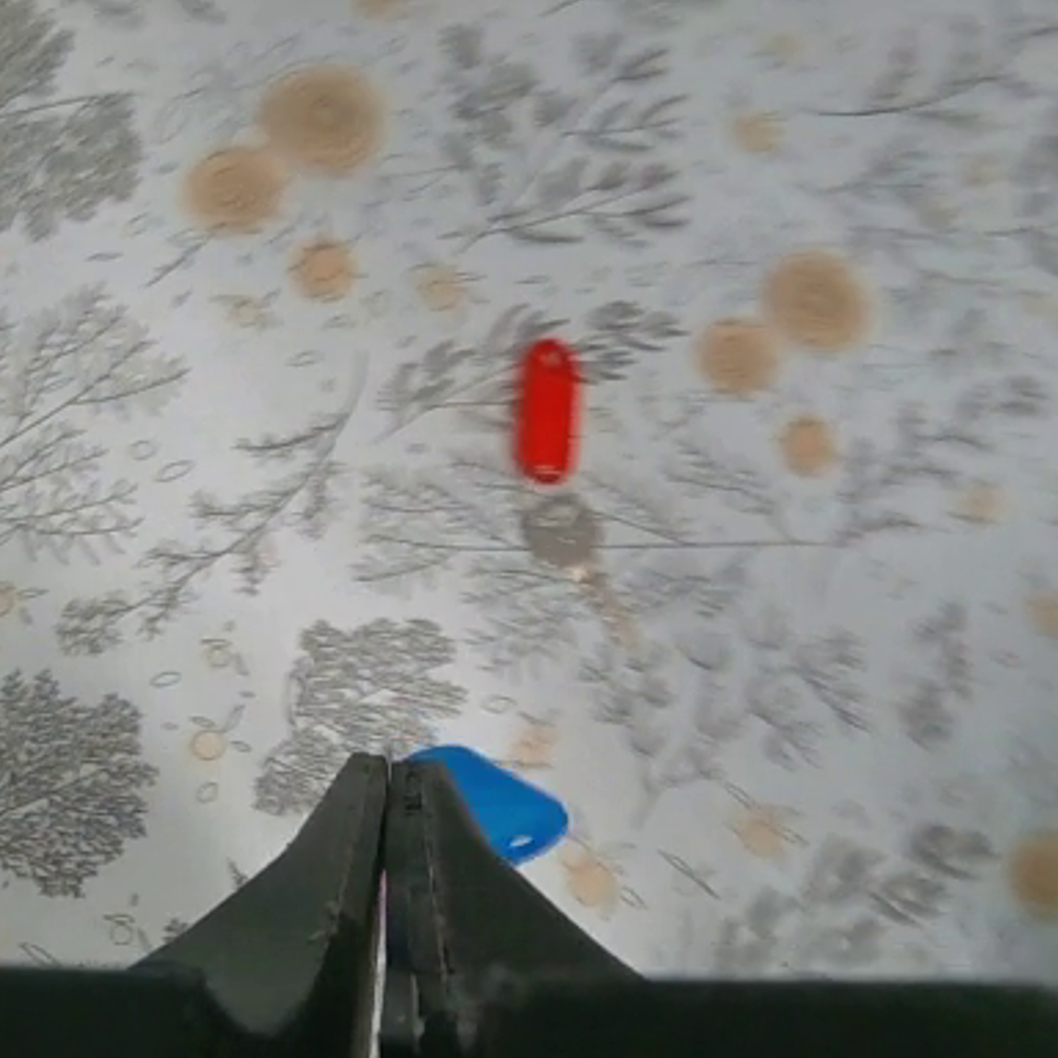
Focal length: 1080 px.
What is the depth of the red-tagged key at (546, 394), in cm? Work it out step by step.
True size: about 4.9 cm
Edges: (546, 337), (546, 483)
Size in pixels = 483 - 337 = 146 px
Depth = focal length * true size / size in pixels = 1080 * 4.9 / 146 = 36.2 cm
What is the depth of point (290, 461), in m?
0.330
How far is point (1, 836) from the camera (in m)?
0.295
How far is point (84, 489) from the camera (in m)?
0.316
